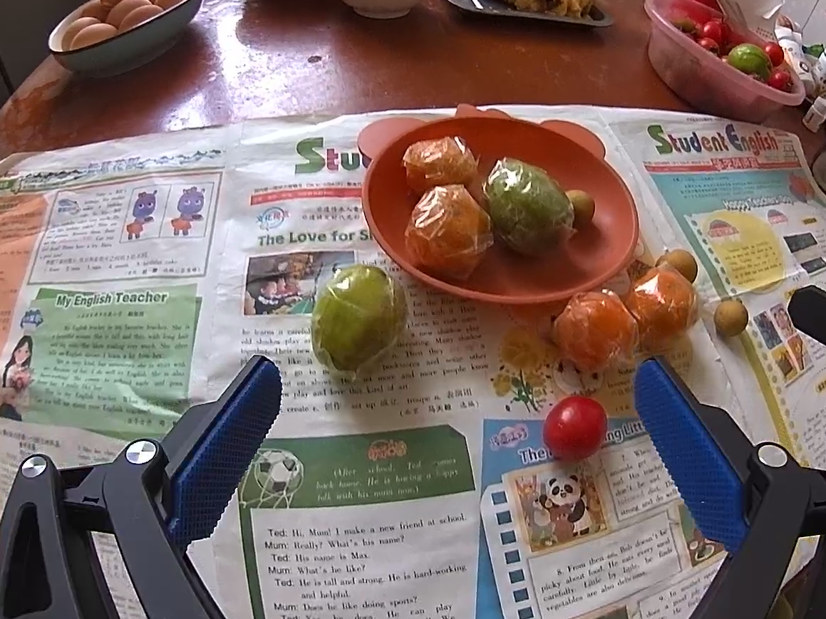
Question: With col = int(2 * x / width), which index would the red cherry tomato at (571,429) get, column 1 or column 0?
Answer: Column 1.

Question: If a finger tracing straight across the picture must touch the green fruit at (362,307) before the red cherry tomato at (571,429), does it start from the left or right?
Answer: Left.

Question: Which half of the frame is the better place to drop a tool that must not touch the part of the orange plate at (599,249), right or left?
Answer: Left.

